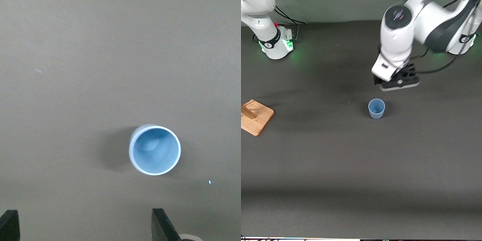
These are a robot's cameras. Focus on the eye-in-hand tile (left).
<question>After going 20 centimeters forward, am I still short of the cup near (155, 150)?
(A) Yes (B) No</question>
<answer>(A)</answer>
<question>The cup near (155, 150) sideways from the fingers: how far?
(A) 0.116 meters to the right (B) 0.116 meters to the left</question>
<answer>(A)</answer>
